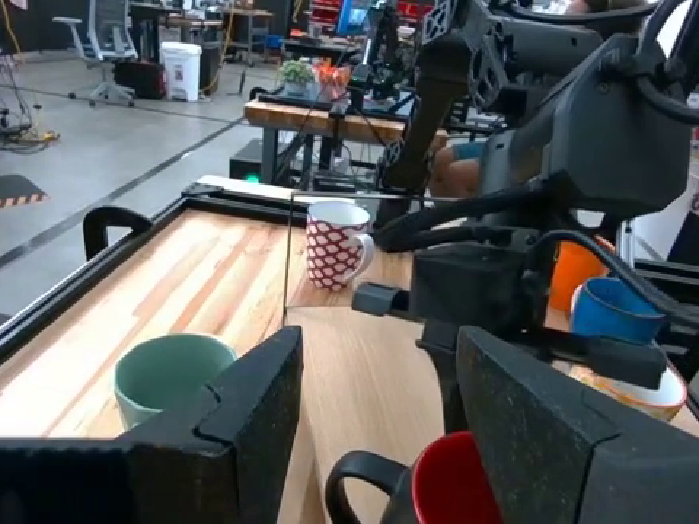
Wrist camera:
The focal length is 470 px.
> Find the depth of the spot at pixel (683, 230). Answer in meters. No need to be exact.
2.89 meters.
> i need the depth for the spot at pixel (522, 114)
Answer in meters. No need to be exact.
0.28 meters.
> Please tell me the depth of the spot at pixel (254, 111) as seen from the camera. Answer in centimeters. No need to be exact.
179 centimeters.
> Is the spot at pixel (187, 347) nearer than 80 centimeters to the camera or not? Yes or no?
Yes.
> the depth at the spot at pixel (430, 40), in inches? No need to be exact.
19 inches.
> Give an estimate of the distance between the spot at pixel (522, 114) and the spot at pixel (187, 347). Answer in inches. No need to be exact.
12 inches.
